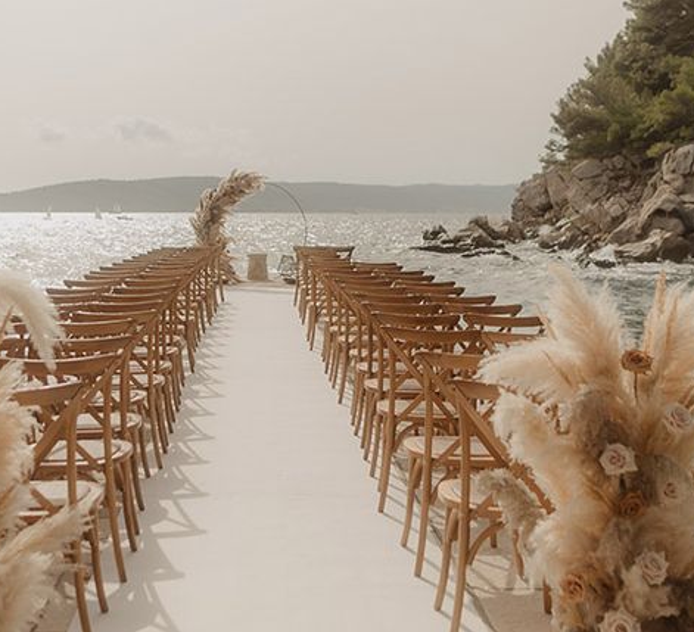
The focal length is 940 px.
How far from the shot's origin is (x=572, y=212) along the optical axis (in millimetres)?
58722

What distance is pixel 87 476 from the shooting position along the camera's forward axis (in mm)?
4491

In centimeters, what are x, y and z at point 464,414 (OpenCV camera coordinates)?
(42, 35, 342)

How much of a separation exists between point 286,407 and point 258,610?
14.0ft

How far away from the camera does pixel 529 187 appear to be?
220 feet

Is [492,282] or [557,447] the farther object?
[492,282]

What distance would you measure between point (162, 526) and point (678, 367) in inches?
115

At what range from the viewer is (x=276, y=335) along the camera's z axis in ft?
42.0

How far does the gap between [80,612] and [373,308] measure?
3.89 meters

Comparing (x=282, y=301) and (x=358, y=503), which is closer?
(x=358, y=503)

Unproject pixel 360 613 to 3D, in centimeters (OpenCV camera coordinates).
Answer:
(5, 119, 380)

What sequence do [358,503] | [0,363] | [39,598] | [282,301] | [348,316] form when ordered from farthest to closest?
[282,301]
[348,316]
[358,503]
[0,363]
[39,598]

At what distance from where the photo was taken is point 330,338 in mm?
10076

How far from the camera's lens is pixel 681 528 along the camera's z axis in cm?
289

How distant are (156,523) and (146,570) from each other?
722mm

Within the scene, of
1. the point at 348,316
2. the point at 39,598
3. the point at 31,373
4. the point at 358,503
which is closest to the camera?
the point at 39,598

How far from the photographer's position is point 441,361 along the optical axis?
4.06 meters

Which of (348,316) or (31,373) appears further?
(348,316)

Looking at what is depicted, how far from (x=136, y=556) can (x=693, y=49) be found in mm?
58551

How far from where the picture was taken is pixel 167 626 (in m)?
3.63

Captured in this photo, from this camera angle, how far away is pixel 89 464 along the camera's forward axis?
14.3ft

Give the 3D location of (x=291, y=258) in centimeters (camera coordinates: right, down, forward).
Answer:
(-142, -145, 2369)

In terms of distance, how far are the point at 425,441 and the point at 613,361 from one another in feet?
6.02
